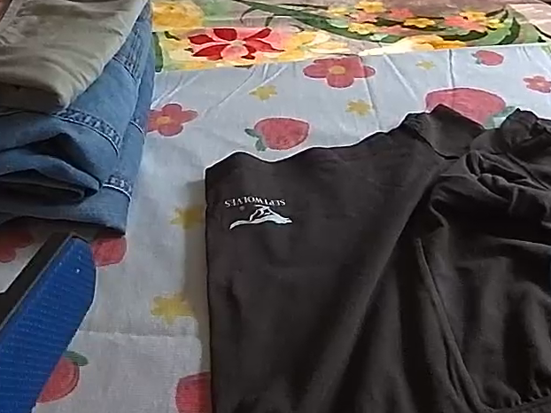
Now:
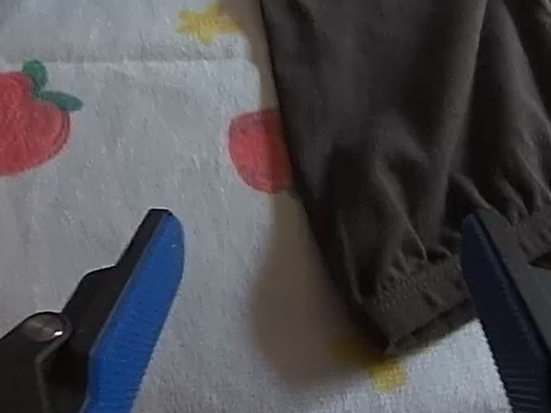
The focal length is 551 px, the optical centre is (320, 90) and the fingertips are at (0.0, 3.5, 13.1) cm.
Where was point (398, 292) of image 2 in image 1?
out of view
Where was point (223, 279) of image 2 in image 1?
out of view
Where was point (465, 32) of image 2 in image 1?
[346, 316]
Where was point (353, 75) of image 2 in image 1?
[263, 350]
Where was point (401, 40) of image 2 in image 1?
[305, 320]
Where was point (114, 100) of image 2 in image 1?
[108, 360]
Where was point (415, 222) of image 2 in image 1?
out of view
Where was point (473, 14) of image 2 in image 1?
[358, 299]
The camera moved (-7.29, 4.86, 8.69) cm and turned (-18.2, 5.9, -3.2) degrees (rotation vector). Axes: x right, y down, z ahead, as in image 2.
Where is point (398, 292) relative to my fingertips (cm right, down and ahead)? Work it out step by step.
Same point in image 1: out of view, so can't triangulate
Depth by eye ≈ 13.0 cm
Right of the camera ≈ 2.0 cm
Down from the camera ≈ 5.1 cm
From the fingertips = (right, down, depth) − fingertips = (2.0, 5.1, 13.0) − (0.0, 3.5, 13.1) = (2.0, 1.6, -0.1) cm
Would closing now pinch that exact spot? maybe
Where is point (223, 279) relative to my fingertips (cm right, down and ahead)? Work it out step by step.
Same point in image 1: out of view, so can't triangulate
Depth by eye ≈ 13.7 cm
Right of the camera ≈ -2.5 cm
Down from the camera ≈ 5.0 cm
From the fingertips = (right, down, depth) − fingertips = (-2.5, 5.0, 13.7) − (0.0, 3.5, 13.1) = (-2.5, 1.5, 0.6) cm
Would closing now pinch that exact spot? maybe
